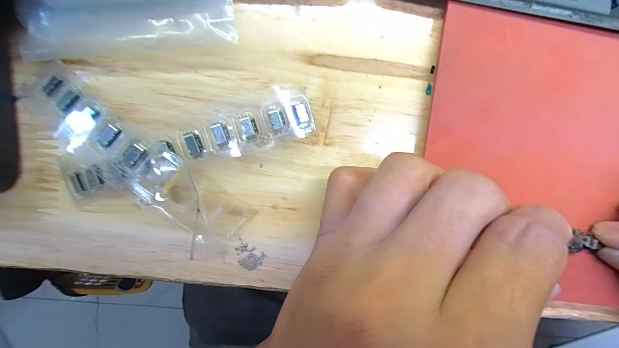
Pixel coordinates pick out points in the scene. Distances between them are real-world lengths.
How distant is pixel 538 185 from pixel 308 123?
0.106 meters

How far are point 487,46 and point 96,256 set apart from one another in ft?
0.652

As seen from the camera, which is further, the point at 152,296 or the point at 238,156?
the point at 152,296

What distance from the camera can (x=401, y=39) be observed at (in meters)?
0.120

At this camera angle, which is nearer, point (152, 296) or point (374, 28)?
point (374, 28)

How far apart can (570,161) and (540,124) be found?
21mm

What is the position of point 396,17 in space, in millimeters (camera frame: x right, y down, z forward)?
(39, -70, 119)

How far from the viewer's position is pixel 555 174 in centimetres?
11.9

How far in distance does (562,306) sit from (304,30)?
0.601ft

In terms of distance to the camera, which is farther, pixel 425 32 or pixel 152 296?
pixel 152 296

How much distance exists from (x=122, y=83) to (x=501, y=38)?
0.541ft

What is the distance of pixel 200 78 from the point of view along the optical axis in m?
0.121

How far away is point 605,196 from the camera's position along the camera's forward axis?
0.120 m

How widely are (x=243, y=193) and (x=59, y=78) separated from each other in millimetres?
88

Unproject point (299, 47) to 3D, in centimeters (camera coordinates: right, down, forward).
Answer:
(-0.5, -5.7, 12.0)

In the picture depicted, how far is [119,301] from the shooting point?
2.851 ft

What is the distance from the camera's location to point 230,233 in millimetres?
124

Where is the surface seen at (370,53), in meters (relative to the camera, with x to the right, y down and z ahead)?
(0.028, -0.055, 0.120)

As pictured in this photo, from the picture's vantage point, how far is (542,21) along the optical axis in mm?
112

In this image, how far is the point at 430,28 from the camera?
0.120 metres

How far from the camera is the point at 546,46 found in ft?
0.371
